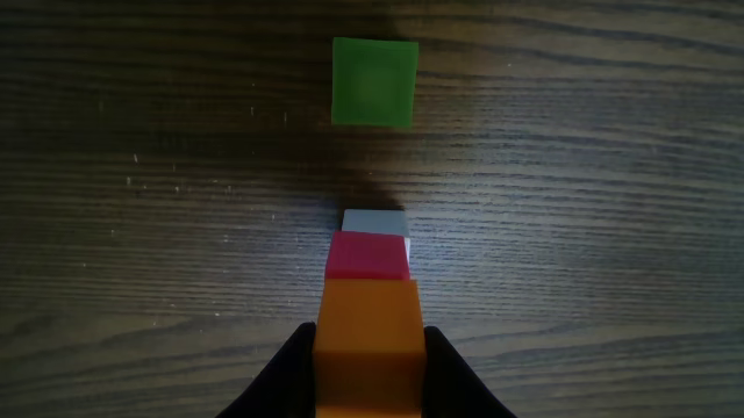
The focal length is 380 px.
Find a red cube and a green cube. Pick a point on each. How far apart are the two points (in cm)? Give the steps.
Red cube: pixel (369, 256), depth ≈ 12.1 cm
Green cube: pixel (372, 80), depth ≈ 11.6 cm
Difference in the image plane ≈ 5.5 cm
Depth difference = 12.1 − 11.6 = 0.5 cm
Distance = √(difference in the image plane² + depth difference²) = √(5.5² + 0.5²) = 5.5 cm
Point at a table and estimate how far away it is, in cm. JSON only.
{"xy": [141, 138], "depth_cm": 15.1}
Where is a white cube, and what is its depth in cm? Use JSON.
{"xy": [377, 221], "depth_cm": 15.2}
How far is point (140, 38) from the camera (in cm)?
13.7
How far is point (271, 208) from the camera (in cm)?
16.1
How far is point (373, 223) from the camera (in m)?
0.151
